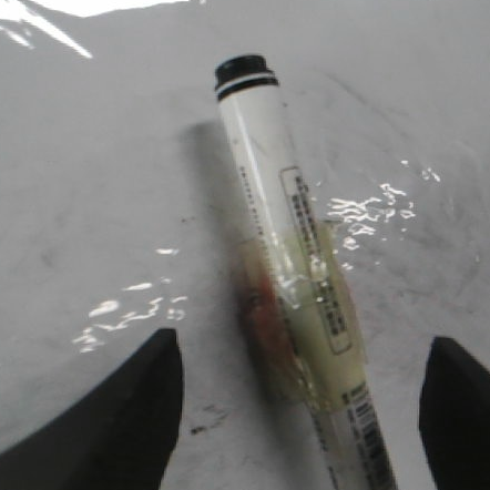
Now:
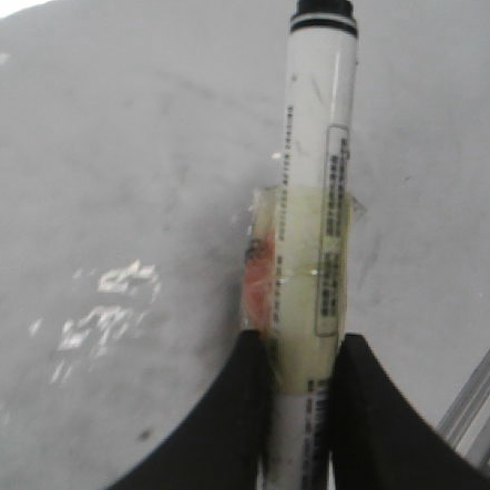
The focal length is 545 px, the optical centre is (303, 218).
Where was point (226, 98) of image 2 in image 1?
[376, 104]
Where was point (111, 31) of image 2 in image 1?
[301, 28]
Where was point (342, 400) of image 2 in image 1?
on the gripper
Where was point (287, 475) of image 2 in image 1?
moved
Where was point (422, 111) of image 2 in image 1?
out of view
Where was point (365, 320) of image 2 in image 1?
[456, 327]
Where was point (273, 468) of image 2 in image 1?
moved
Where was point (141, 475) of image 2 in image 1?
on the gripper
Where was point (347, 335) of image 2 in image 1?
on the gripper
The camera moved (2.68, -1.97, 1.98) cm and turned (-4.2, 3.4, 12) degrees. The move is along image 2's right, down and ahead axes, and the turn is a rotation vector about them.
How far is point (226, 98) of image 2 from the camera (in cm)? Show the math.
Same point in image 1: (376, 104)
Lens distortion: small
Corrected for the turn = (376, 104) rotated by (4.2, -3.4, -12) degrees = (315, 53)
Disparity in x = 315 - 226 = 89 px
Pixels from centre = 315 - 303 = 12 px
Depth = (focal length · move right - pixels from centre · move ahead) / disparity = (545 · 2.68 - 12 · 1.98) / 89 = (1460.6 - 23.76) / 89 = 1436.84 / 89 = 16.1 cm
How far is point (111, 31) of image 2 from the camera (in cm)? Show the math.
Same point in image 1: (301, 28)
Lens distortion: small
Corrected for the turn = (301, 28) rotated by (4.2, -3.4, -12) degrees = (223, -10)
Disparity in x = 223 - 111 = 112 px
Pixels from centre = 223 - 303 = -80 px
Depth = (focal length · move right - pixels from centre · move ahead) / disparity = (545 · 2.68 - (-80) · 1.98) / 112 = (1460.6 - (-158.4)) / 112 = 1619 / 112 = 14.5 cm
